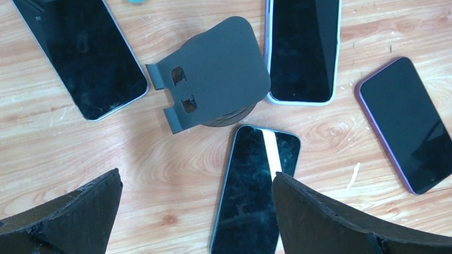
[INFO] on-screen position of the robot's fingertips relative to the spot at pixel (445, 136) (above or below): below
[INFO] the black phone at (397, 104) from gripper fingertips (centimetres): 26.3
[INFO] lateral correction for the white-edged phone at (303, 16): right
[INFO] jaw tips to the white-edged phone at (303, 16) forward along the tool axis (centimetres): 18.3
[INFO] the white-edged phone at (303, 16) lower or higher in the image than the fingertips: higher
